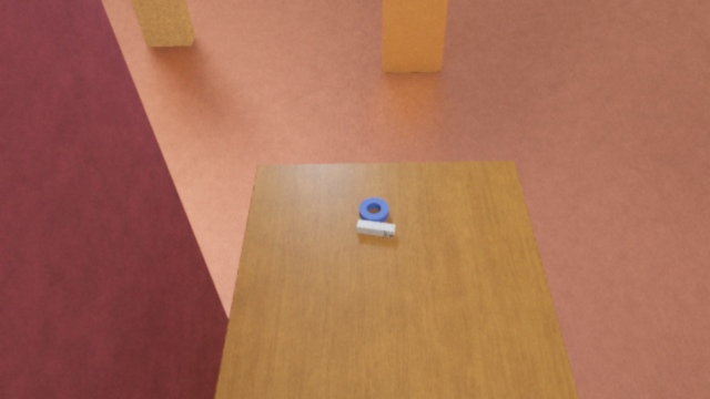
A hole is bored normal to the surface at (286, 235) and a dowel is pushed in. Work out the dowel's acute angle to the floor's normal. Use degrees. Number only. 0
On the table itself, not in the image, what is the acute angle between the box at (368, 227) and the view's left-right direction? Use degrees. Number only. 12
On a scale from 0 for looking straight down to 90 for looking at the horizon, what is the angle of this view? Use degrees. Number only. 42
